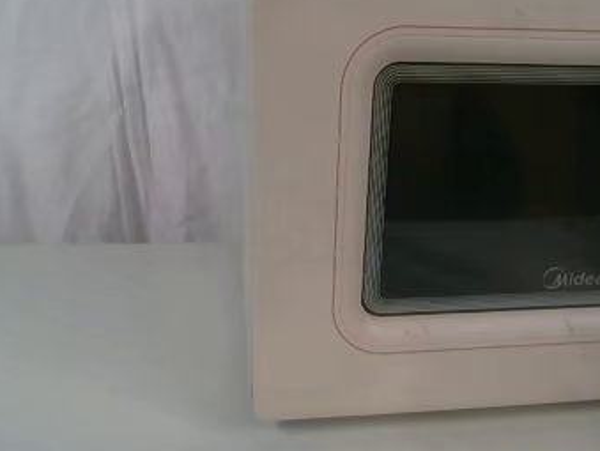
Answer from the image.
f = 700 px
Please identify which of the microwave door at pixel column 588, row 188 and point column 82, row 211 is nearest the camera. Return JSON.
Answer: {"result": "microwave door at pixel column 588, row 188"}
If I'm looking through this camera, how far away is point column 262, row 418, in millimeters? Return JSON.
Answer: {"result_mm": 365}
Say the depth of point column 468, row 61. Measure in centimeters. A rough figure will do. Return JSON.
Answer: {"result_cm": 31}
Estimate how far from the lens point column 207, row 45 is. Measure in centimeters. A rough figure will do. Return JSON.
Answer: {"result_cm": 65}
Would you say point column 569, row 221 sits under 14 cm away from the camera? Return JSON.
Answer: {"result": false}
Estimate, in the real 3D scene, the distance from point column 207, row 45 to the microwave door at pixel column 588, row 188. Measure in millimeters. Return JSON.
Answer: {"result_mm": 411}
